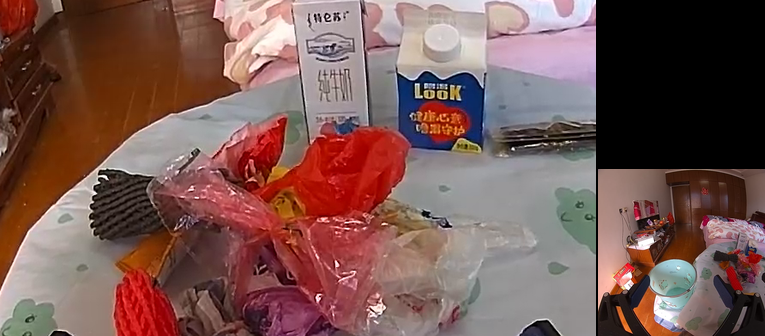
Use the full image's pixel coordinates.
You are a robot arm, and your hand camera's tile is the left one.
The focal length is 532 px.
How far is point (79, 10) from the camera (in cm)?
379.8
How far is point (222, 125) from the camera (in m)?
0.500
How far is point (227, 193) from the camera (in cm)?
25.2
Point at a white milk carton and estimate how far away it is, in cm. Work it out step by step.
Pixel: (333, 58)
Opposite edges: (298, 68), (366, 62)
Apparent span = √((366 − 298)² + (68 − 62)²) = 68 px
True span ≈ 5.5 cm
Distance = focal length × true span / apparent span = 532 × 5.5 / 68 = 43.0 cm
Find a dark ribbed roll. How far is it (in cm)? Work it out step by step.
Pixel: (123, 204)
Opposite edges: (128, 172), (128, 239)
Apparent span = 239 − 172 = 67 px
True span ≈ 4.6 cm
Distance = focal length × true span / apparent span = 532 × 4.6 / 67 = 36.5 cm
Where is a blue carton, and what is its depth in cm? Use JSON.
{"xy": [442, 88], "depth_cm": 40.8}
